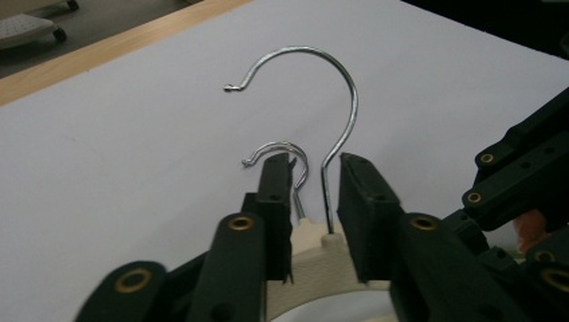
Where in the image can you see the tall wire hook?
(354, 101)

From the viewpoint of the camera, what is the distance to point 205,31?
374mm

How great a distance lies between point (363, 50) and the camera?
34.3 centimetres

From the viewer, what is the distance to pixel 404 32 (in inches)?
14.38

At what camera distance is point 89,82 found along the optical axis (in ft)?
1.033

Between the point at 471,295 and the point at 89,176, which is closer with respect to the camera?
the point at 471,295

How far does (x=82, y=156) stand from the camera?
25.3 centimetres

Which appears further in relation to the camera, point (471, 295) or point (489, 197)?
point (489, 197)

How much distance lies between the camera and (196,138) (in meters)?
0.264

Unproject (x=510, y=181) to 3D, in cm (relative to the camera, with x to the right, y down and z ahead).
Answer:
(9.6, 0.9, 12.3)

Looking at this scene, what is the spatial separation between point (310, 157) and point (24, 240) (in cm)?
22.1

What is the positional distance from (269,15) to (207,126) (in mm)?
215

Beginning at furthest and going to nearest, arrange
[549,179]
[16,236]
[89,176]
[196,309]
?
[89,176] → [16,236] → [549,179] → [196,309]

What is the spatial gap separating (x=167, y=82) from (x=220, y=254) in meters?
0.296

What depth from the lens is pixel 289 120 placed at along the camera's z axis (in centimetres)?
27.7

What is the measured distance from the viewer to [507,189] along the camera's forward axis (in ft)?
0.401

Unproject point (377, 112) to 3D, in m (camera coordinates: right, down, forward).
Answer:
(0.090, -0.047, 0.281)

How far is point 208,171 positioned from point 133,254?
0.081 m
